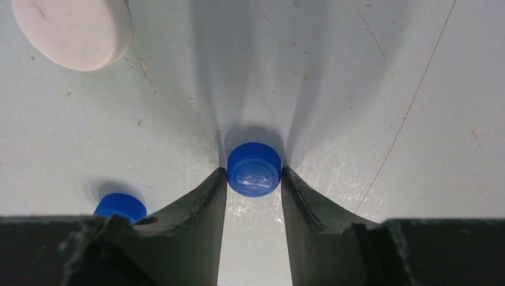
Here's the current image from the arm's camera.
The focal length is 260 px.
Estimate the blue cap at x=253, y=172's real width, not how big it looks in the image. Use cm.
2.9 centimeters

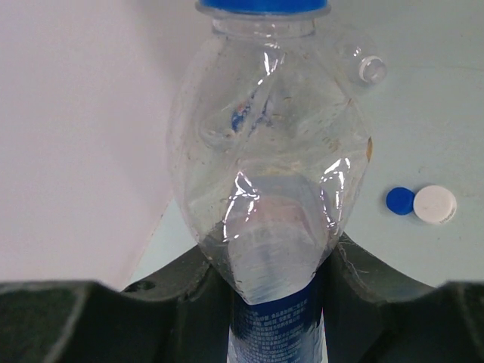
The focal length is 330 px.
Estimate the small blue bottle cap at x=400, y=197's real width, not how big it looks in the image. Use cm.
2.9 centimeters

